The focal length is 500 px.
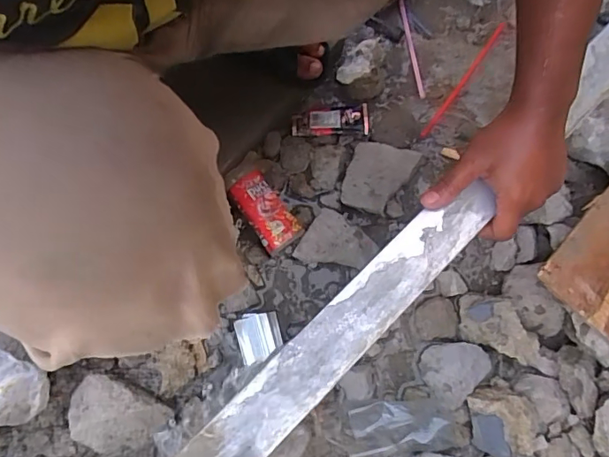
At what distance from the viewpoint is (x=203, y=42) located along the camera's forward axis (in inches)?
17.36

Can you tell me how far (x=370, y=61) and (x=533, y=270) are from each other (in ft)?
1.201

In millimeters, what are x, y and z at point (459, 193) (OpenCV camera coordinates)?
(141, -32, 452)

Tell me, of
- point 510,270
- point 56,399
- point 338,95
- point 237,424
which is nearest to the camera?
point 237,424

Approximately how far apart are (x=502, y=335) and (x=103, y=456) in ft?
1.690

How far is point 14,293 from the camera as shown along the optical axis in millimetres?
222

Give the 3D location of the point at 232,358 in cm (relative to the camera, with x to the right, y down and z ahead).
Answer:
(-9.4, 16.8, 64.8)

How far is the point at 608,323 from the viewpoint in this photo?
601 millimetres

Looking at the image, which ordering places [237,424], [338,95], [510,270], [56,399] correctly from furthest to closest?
1. [338,95]
2. [510,270]
3. [56,399]
4. [237,424]

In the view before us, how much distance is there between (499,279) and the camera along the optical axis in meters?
0.695

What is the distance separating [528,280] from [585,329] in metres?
0.091

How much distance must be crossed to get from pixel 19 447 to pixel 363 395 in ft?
1.376

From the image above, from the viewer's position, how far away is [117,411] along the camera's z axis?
58.3 centimetres

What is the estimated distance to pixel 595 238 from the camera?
2.034ft

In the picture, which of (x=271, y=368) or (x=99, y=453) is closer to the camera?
(x=271, y=368)

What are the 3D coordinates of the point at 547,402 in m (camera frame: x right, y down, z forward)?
(0.312, 0.223, 0.643)

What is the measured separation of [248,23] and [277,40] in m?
0.029

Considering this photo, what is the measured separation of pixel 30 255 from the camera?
0.212 meters

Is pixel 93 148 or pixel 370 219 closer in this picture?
pixel 93 148

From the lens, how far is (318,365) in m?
0.411

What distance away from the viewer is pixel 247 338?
64.1 centimetres

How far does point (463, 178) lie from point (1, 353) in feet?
1.708

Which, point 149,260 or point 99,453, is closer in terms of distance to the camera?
point 149,260
